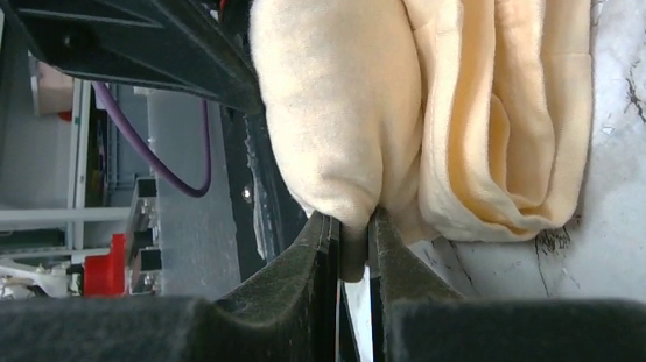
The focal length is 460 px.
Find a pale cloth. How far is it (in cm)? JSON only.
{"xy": [423, 70], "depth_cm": 13.5}
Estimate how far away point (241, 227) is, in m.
0.329
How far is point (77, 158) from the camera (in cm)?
190.9
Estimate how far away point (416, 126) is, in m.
0.136
